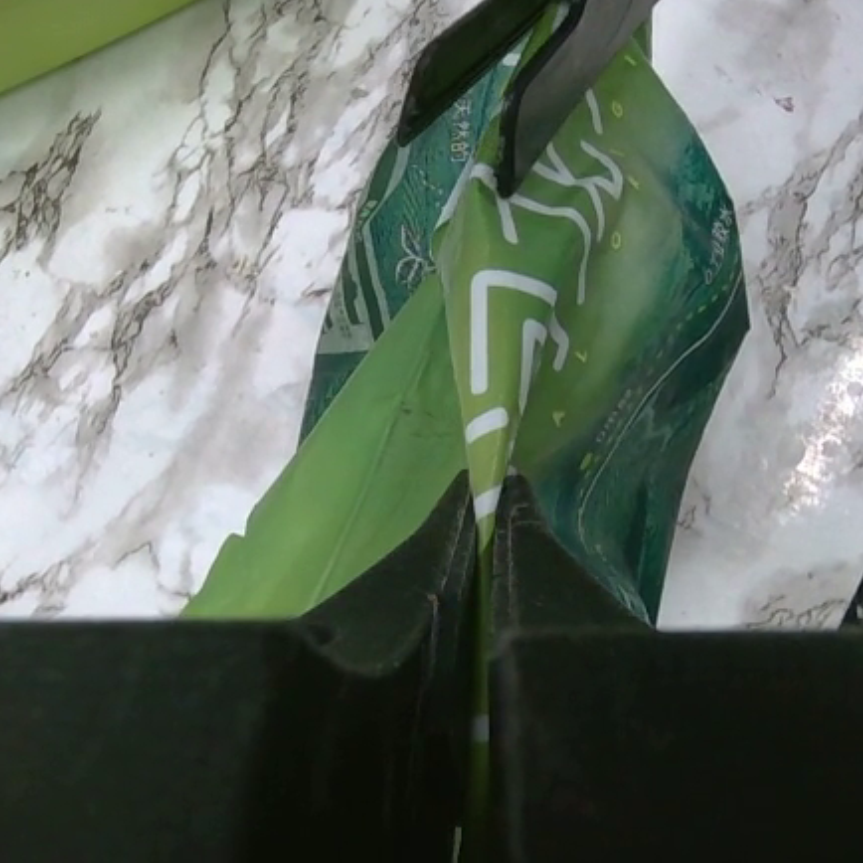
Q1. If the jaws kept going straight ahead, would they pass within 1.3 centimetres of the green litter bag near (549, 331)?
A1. No.

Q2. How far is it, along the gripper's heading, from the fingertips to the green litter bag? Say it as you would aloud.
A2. Two centimetres.

